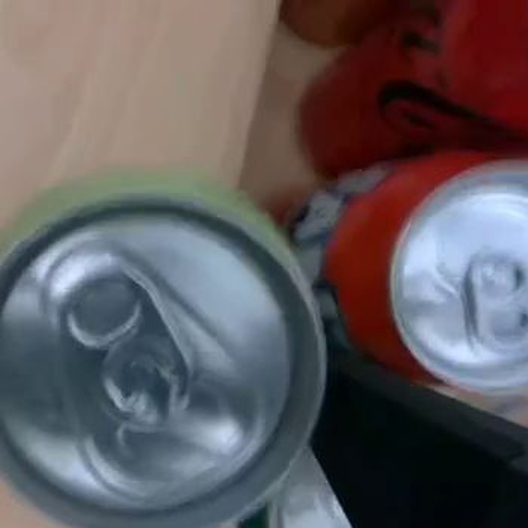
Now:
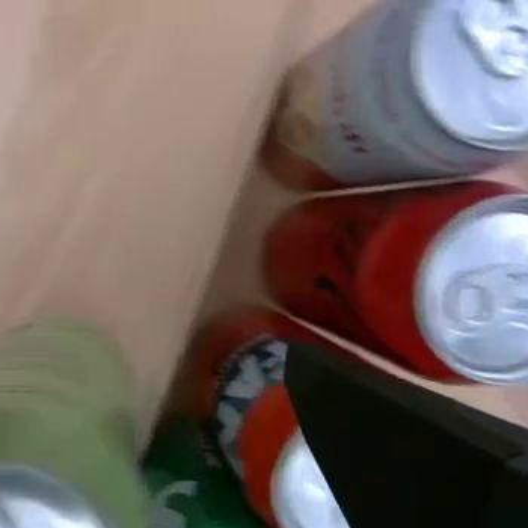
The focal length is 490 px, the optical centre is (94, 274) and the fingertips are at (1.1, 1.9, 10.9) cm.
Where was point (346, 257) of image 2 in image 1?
[419, 44]
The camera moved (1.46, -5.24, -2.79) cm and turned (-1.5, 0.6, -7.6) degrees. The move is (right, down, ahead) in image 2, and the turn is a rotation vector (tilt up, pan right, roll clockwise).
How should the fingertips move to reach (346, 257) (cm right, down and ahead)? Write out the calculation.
Match in image 1: (419, 44)
Lens distortion: small
Without the rotation = (419, 44) rotated by (1.5, -0.6, 7.6) degrees = (444, 75)
Shift in y = 75 - 257 = -182 px
Pixels from centre = 75 - 274 = -199 px
Depth = (focal length * move down - pixels from centre * move ahead) / shift = (490 * (-5.24) - (-199) * (-2.79)) / (-182) = (-2567.6 - 555.21) / (-182) = -3122.81 / (-182) = 17.2 cm
Right of the camera = (x - centre x) * depth / focal length = (346 - 94) * 17.2 / 490 = 8.8 cm
Down from the camera = (y - centre y) * depth / focal length = (257 - 274) * 17.2 / 490 = -0.6 cm
Offset = (right, down, depth) - fingertips = (8.8, -0.6, 17.2) - (1.1, 1.9, 10.9) = (7.7, -2.5, 6.3) cm
Between the fingers? no
